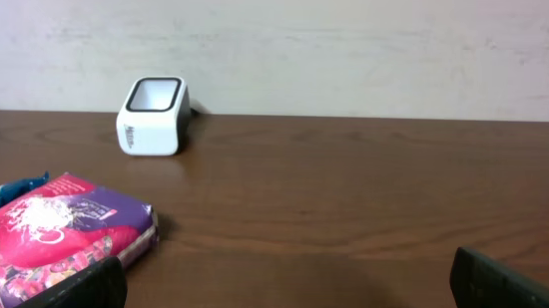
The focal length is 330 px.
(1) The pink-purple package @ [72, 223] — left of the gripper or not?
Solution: yes
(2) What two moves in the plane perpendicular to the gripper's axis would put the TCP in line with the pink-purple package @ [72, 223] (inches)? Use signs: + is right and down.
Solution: (-6.9, 3.3)
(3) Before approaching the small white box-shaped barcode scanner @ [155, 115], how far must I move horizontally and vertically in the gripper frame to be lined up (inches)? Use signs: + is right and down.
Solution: (-7.2, 2.2)
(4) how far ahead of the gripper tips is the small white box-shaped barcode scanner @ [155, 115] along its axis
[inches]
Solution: 14.8
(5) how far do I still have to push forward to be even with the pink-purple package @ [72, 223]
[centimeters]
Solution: 14.9
